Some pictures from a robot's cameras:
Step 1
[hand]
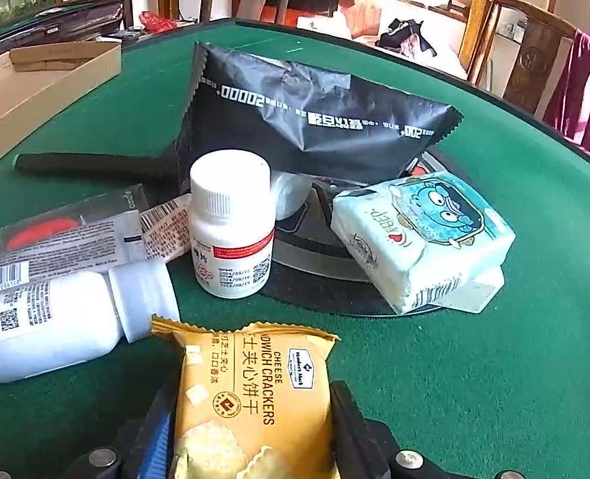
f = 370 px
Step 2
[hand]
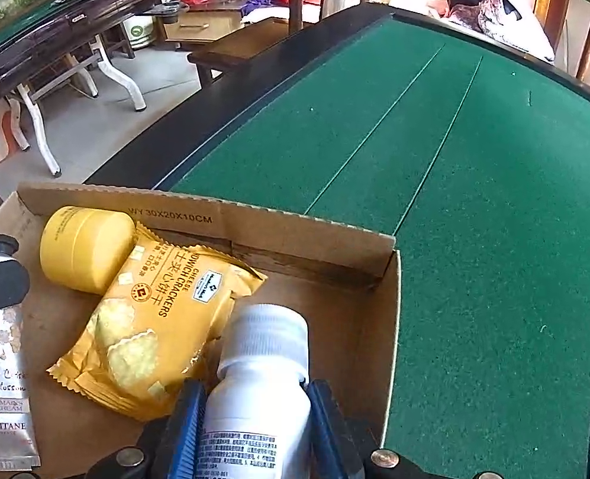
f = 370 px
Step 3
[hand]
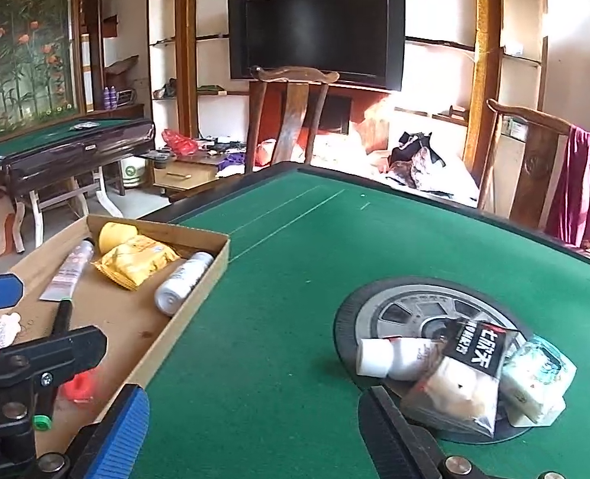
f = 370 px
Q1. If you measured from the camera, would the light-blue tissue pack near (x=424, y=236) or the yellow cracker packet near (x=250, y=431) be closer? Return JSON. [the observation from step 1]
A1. {"result": "yellow cracker packet"}

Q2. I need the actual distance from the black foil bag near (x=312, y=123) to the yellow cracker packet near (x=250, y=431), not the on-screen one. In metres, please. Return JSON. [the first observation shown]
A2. {"result_m": 0.112}

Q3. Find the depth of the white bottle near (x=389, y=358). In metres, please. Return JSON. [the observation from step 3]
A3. {"result_m": 0.256}

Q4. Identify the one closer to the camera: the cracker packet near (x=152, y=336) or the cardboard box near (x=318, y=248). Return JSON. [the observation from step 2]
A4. {"result": "cracker packet"}

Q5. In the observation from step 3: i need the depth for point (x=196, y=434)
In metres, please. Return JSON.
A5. {"result_m": 0.211}

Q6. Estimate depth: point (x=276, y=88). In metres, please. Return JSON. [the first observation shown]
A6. {"result_m": 0.131}

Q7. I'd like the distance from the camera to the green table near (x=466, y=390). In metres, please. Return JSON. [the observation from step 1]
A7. {"result_m": 0.136}

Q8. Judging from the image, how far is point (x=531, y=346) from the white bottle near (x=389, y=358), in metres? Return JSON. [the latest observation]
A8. {"result_m": 0.129}

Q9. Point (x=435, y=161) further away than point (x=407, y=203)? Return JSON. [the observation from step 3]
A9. {"result": true}

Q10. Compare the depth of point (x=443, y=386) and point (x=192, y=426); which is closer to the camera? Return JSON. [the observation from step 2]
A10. {"result": "point (x=192, y=426)"}

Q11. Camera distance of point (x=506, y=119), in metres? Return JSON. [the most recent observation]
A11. {"result_m": 1.774}

